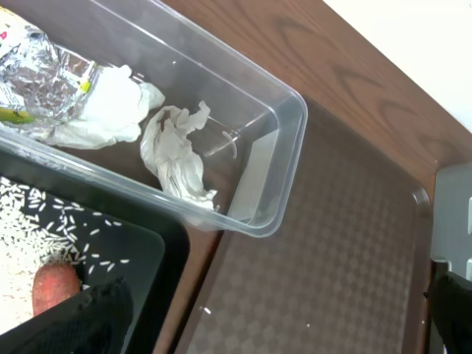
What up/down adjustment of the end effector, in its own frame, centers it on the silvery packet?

up: 4.5 cm

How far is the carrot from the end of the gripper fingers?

19.3 cm

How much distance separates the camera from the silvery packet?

23.1 cm

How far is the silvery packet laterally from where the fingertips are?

left: 18.8 cm

